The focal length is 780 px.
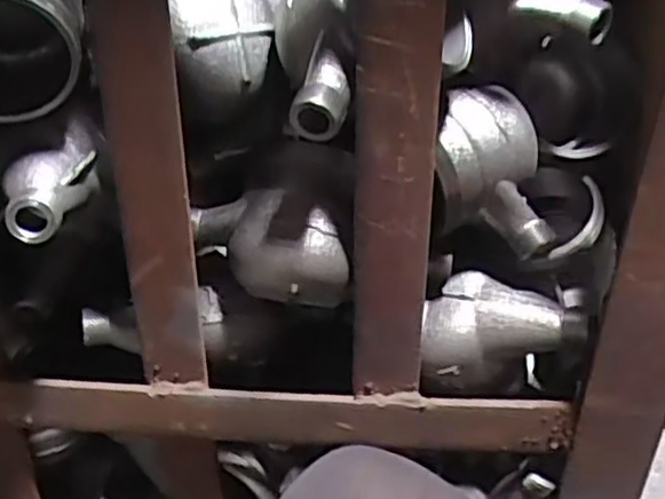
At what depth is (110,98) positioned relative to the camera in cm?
38.5

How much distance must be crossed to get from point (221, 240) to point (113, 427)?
150 mm

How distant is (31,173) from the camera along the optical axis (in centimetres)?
38.0

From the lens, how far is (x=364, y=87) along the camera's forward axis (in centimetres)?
37.1

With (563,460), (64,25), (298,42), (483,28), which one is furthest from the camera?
(563,460)

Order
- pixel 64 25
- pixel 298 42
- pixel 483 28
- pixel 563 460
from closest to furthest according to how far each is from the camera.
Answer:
pixel 64 25 → pixel 298 42 → pixel 483 28 → pixel 563 460

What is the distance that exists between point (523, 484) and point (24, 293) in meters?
0.35

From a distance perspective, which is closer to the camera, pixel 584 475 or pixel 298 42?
pixel 298 42

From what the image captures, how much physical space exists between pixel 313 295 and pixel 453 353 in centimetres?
9.3

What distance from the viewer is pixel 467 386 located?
0.48m

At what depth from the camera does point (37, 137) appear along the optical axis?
398 millimetres

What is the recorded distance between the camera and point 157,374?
48.0 cm

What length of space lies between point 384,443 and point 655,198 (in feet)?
0.71

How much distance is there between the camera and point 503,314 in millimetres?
458

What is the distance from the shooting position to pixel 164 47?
0.37 m

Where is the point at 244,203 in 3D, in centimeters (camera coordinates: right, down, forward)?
(-4.9, -2.6, 43.4)

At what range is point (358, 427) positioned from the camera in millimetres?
481

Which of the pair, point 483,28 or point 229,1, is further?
point 483,28

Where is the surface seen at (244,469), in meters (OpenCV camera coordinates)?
(-0.060, 0.150, 0.526)

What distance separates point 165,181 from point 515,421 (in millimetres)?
255

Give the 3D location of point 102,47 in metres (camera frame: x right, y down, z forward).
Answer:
(-0.111, -0.098, 0.371)

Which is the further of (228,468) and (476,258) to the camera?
(228,468)

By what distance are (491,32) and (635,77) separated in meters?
0.11
